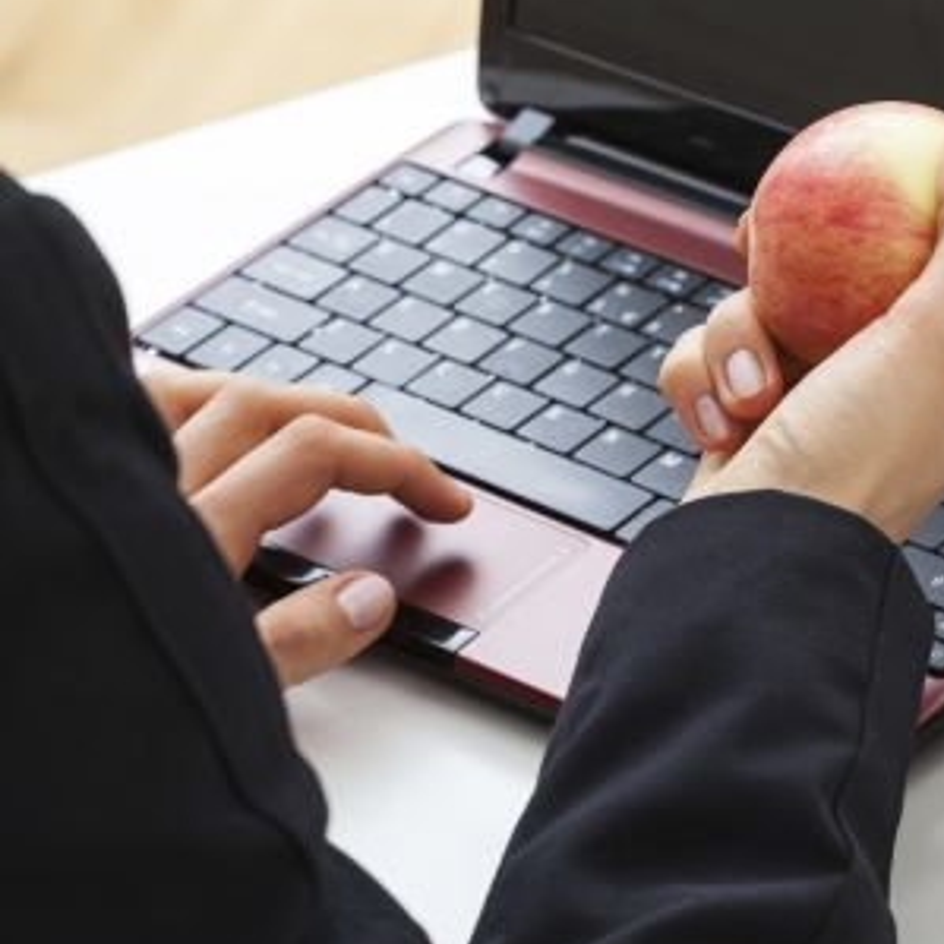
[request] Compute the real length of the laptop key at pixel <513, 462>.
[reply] 0.3 ft or so.
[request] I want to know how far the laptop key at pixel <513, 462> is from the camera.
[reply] I'd estimate 3.9 ft.
